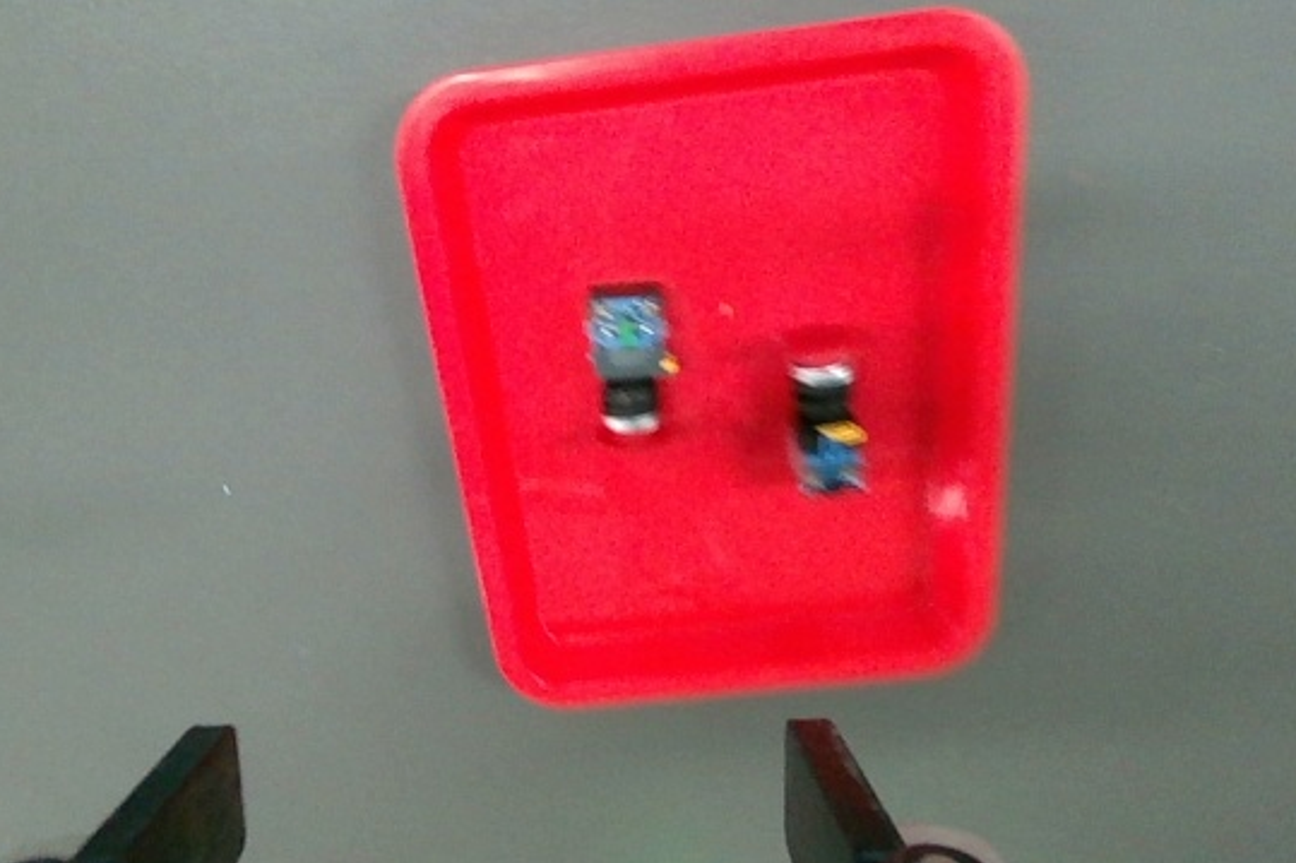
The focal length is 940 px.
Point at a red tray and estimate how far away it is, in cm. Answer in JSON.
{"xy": [811, 186], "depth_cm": 42.9}
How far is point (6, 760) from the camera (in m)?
0.584
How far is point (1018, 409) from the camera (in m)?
0.474
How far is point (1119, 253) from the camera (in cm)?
44.0
